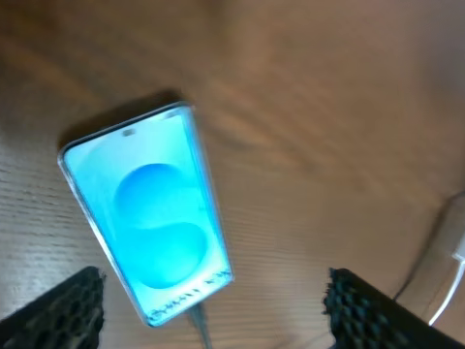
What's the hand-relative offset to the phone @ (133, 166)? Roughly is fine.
That's 4 cm to the left, 0 cm up and 8 cm forward.
